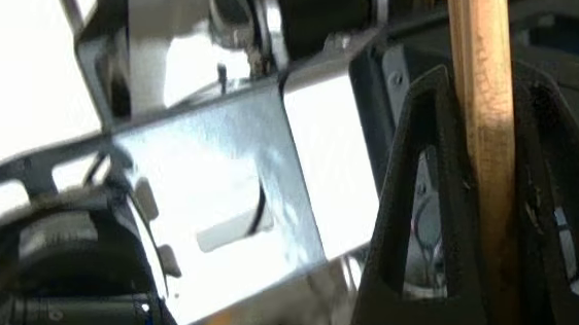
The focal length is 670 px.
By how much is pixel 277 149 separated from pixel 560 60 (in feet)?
0.661

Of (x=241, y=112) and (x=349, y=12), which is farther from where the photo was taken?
(x=349, y=12)

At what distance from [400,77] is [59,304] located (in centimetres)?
26.0

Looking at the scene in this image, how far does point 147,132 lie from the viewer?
0.451 metres

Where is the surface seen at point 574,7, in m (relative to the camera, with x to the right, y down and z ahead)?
(0.204, -0.112, 0.454)

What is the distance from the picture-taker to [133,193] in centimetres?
45.8

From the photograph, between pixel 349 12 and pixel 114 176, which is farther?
pixel 349 12

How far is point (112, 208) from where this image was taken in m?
0.436

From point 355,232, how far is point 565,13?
222 mm

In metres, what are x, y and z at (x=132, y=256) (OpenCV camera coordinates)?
(-0.085, 0.051, 0.402)

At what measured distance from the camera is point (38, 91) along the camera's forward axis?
1.031 m

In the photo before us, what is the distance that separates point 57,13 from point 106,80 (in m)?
0.269

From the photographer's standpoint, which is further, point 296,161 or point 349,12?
point 349,12

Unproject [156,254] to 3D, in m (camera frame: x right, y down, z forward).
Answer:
(-0.082, 0.058, 0.458)

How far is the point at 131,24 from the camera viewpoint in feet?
2.377

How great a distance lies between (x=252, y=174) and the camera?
1.555 feet

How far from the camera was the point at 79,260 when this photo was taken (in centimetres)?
38.2

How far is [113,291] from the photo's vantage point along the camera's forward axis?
1.227 ft

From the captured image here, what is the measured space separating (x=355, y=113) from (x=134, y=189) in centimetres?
15.3

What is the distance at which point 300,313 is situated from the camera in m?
1.343

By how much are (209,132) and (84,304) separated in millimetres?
145
